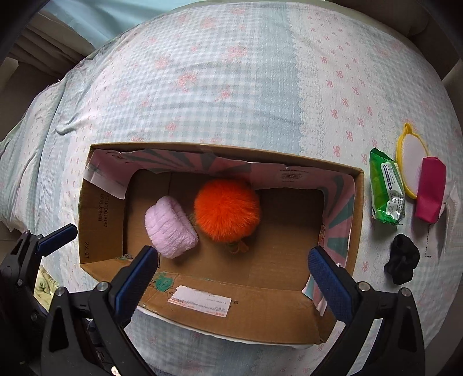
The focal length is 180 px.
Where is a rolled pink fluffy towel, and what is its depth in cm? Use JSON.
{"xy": [170, 231], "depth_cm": 20.6}
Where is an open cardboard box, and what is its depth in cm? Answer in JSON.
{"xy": [260, 312], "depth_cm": 15.9}
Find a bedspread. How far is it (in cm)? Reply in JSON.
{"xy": [231, 87], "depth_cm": 24.8}
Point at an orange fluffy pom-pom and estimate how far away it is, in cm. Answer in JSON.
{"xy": [227, 209], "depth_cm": 17.3}
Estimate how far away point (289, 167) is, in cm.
14.1
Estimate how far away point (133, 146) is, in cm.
16.6
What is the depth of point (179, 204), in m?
0.240
